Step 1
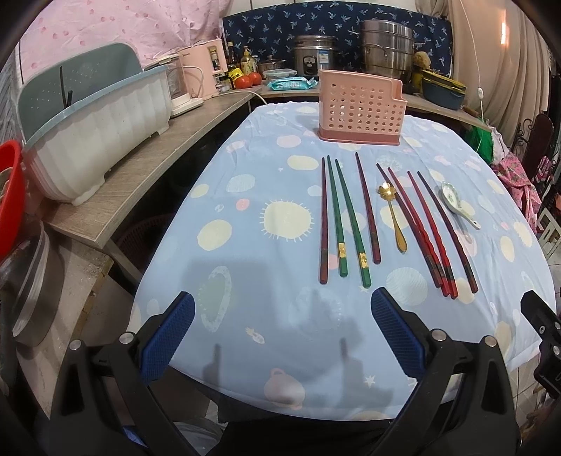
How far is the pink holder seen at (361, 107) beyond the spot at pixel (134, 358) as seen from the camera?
by 297 millimeters
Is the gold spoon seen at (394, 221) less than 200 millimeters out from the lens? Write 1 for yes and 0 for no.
0
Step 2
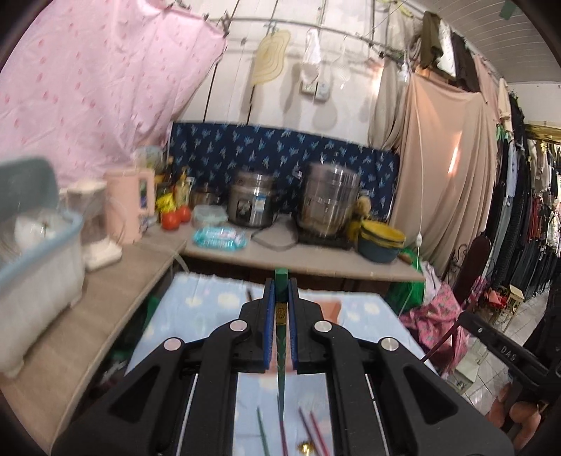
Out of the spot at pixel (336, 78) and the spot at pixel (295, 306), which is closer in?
Closer: the spot at pixel (295, 306)
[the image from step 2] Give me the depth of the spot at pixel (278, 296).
Close to 113 millimeters.
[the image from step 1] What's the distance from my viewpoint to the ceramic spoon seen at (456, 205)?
Approximately 259 millimeters.
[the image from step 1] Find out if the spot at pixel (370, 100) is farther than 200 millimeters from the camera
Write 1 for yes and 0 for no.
1
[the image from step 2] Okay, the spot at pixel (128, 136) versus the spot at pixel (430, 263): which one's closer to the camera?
The spot at pixel (128, 136) is the nearer one.
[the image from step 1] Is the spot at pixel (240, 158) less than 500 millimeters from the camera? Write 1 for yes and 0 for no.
1
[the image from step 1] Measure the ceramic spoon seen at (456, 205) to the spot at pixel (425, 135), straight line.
About 305 millimeters apart.
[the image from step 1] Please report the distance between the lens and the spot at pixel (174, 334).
Roughly 83 millimeters.
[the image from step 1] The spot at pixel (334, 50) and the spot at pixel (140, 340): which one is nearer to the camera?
The spot at pixel (140, 340) is closer to the camera.
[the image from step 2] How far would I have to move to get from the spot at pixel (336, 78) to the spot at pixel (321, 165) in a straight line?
Just about 774 millimeters.
